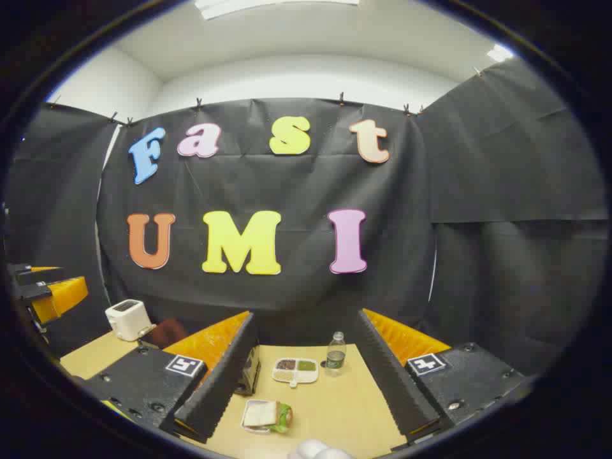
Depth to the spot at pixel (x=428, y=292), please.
About 0.807 metres.
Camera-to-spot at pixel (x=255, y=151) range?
About 0.888 metres.
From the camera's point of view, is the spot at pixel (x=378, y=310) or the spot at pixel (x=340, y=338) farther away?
The spot at pixel (x=378, y=310).
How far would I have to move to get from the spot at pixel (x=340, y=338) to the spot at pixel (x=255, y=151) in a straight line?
About 0.937 metres.
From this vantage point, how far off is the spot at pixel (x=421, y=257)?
About 0.819 metres.
